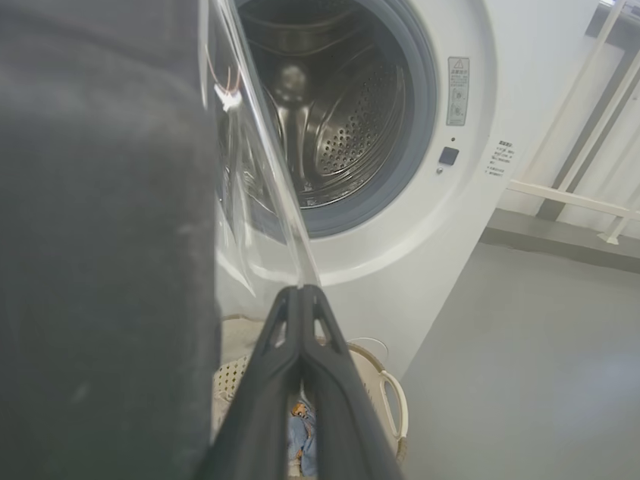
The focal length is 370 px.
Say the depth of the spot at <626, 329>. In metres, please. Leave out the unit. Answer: 1.134
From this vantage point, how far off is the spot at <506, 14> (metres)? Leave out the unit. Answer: 0.390
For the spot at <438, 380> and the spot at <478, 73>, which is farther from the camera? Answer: spot at <438, 380>
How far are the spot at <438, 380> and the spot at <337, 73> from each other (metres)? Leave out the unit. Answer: 0.631
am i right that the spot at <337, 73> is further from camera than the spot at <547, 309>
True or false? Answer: False
